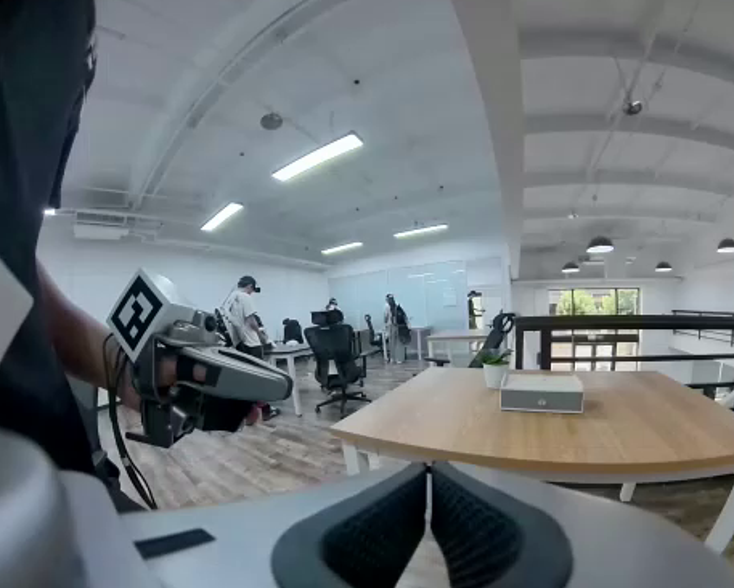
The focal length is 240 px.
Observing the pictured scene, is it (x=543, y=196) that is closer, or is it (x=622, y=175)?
(x=622, y=175)

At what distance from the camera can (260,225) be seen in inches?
228.23

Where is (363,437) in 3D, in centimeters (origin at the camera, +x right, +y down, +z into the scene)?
(-2.2, 37.3, 57.3)

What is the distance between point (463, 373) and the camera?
1.067 meters

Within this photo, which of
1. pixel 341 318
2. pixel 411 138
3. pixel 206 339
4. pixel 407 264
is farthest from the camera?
pixel 407 264

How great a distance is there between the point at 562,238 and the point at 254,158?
21.738 ft

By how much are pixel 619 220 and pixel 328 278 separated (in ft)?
24.465

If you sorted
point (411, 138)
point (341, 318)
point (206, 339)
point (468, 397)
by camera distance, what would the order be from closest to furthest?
point (206, 339) < point (468, 397) < point (341, 318) < point (411, 138)

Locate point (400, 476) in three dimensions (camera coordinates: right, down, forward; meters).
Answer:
(0.011, 0.073, 0.080)

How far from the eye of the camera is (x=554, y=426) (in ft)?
1.398

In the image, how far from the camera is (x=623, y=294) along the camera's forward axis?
12.746ft

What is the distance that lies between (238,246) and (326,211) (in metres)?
2.217

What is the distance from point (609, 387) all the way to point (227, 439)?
3108 millimetres

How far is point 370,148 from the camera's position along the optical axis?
11.597 ft

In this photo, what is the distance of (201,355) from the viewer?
0.680 feet

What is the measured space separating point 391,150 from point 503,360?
3676 mm

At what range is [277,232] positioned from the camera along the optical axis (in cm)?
627.4

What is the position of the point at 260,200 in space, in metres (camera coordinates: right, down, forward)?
(-2.094, -1.855, 4.774)

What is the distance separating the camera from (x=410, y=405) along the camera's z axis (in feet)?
2.438

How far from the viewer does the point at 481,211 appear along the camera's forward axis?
192.63 inches

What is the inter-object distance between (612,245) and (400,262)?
14.867ft

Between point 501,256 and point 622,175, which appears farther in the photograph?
point 501,256

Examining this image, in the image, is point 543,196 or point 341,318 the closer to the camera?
point 341,318
